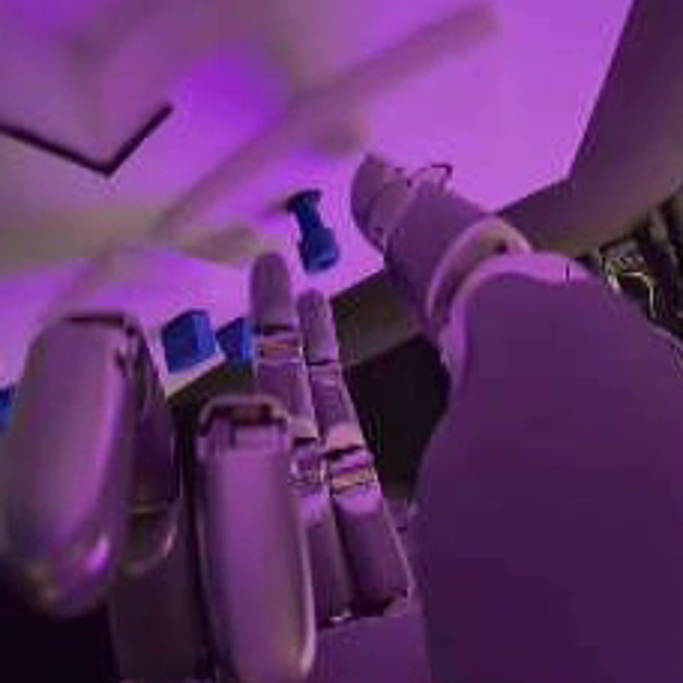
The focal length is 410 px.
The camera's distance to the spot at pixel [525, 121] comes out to 0.145 m.
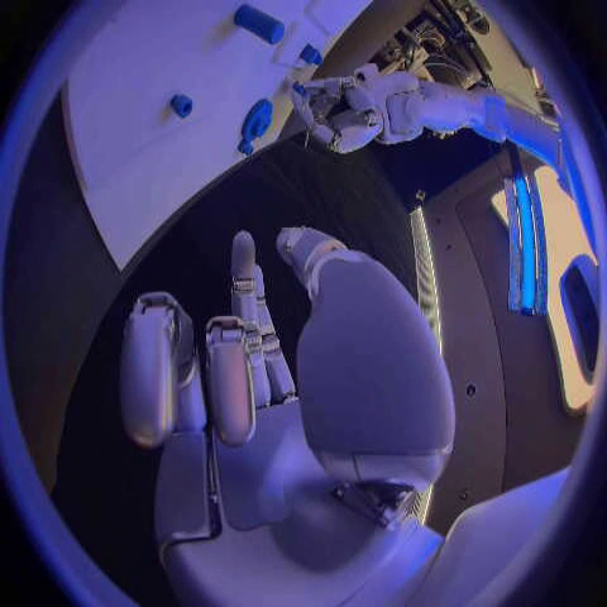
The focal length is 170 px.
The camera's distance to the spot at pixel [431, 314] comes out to 1.644 m.
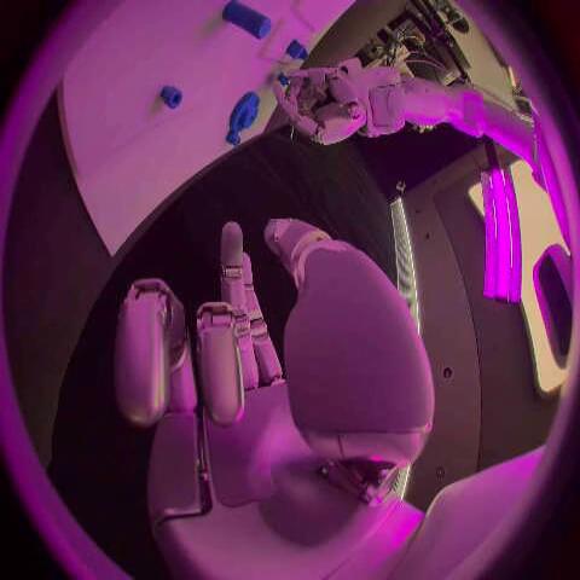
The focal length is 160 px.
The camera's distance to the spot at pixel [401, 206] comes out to 2.325 m.
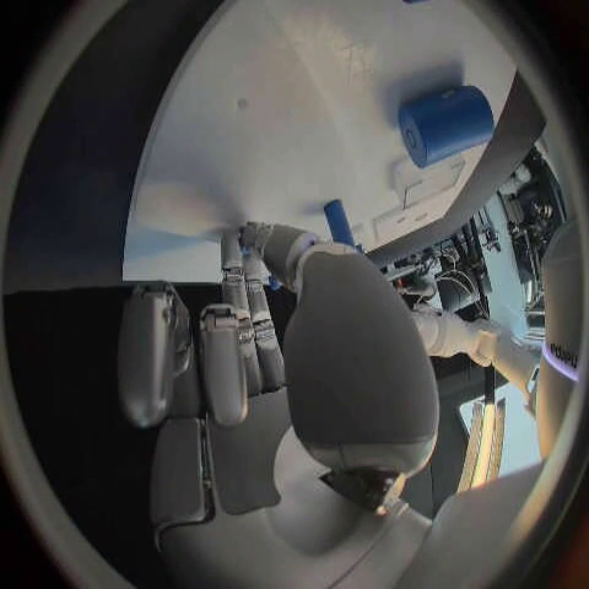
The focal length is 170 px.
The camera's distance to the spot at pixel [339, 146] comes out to 0.092 m.
